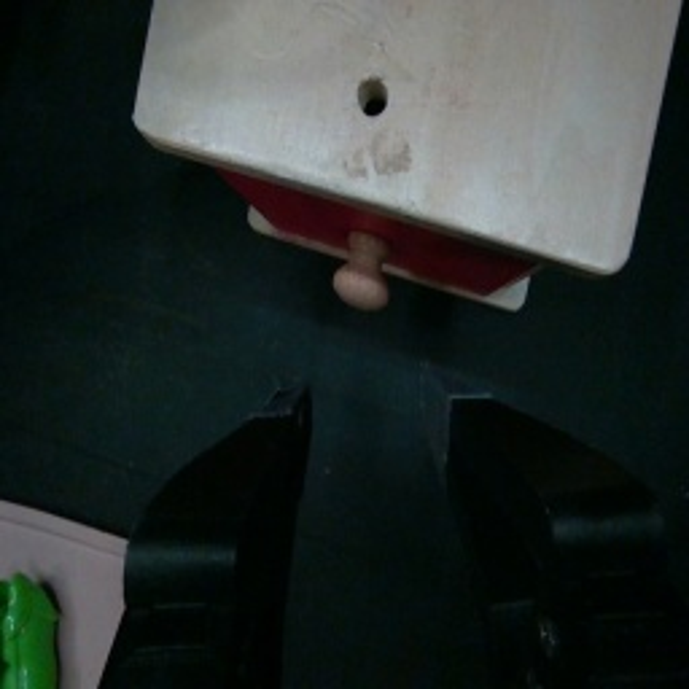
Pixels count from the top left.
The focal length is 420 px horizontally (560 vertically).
Q1. depth from camera for pixel (76, 359)
Answer in meters. Return JSON.
A1. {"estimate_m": 0.250}

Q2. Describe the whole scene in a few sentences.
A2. Two black gripper fingers reach over a dark surface towards a small wooden box with a pale top and a red drawer with a round wooden knob. The box's top has a round hole in it. At the lower left, part of a bright green object sits on a pale pinkish item.

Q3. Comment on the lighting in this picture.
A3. The lighting is dim, leaving much of the surface and the gripper in near darkness.

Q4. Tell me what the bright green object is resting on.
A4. The green object is on a pale pinkish, flat item with a curved edge.

Q5. Check whether the distance from the camera to the drawer handle at (359, 270) is below 0.08 meters. Return JSON.
A5. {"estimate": false}

Q6. Find the distance between pixel (254, 275) and the camera. Answer in meters. Return JSON.
A6. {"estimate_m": 0.235}

Q7. Find the distance between pixel (353, 512) and the camera. Answer in meters. Return JSON.
A7. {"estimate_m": 0.223}

